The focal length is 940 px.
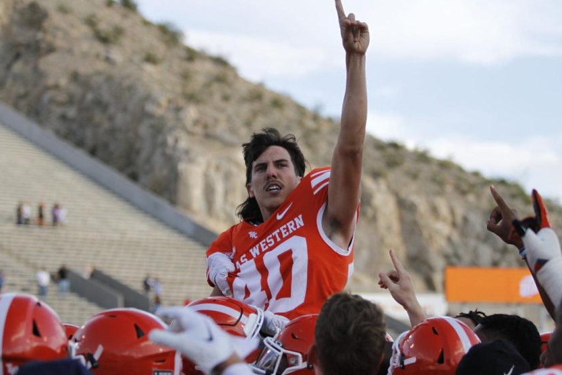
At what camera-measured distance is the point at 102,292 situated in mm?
26626

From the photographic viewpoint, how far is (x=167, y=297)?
3005cm

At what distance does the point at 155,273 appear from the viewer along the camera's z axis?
32276 millimetres

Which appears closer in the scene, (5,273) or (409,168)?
(5,273)

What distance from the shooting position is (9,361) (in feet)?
12.2

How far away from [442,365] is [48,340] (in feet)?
5.79

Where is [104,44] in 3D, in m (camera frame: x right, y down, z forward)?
(-10.05, -8.11, 53.45)

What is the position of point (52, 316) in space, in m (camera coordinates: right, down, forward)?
(-0.96, 0.54, 3.96)

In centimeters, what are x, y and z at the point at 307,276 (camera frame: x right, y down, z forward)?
(15, 49, 517)

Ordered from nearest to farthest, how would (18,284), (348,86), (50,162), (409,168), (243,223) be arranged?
(348,86), (243,223), (18,284), (50,162), (409,168)

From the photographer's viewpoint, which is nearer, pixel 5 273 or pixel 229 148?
pixel 5 273

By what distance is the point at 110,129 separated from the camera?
48283 millimetres

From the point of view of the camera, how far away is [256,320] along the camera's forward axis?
4861 millimetres

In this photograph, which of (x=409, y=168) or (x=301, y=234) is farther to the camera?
(x=409, y=168)

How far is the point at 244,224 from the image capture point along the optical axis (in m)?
5.98

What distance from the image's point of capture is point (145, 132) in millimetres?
46672

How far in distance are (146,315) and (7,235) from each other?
2887cm

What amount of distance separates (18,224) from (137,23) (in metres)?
29.4

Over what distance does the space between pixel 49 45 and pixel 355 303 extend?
5171cm

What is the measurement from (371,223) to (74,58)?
19.3m

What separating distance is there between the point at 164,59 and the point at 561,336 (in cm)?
5228

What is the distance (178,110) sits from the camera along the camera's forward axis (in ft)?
154

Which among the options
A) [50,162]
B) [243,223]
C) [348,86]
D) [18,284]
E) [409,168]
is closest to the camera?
[348,86]
